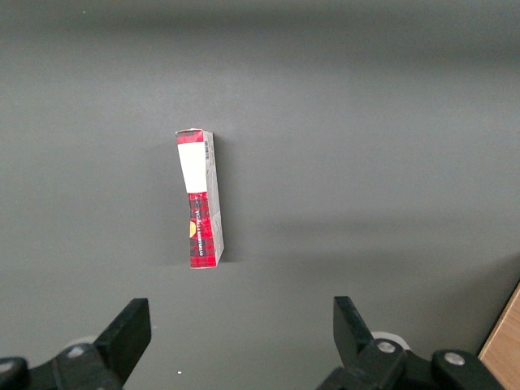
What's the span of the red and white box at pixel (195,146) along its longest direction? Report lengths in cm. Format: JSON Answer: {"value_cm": 21.2}
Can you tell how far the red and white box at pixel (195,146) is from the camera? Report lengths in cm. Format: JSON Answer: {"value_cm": 43.7}
